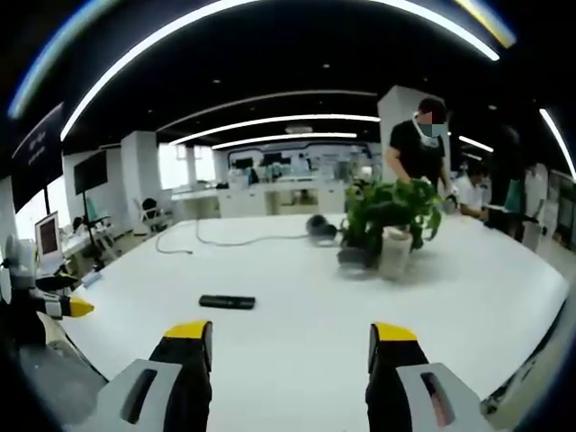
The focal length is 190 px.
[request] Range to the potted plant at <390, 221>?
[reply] Roughly 485 millimeters.
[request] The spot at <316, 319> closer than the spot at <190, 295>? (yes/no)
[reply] yes
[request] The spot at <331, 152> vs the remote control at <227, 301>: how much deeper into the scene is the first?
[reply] My estimate is 3800 millimeters.
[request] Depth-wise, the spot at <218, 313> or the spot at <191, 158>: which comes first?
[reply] That's the spot at <218, 313>.
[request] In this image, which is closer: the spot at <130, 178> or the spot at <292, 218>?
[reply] The spot at <292, 218> is nearer.
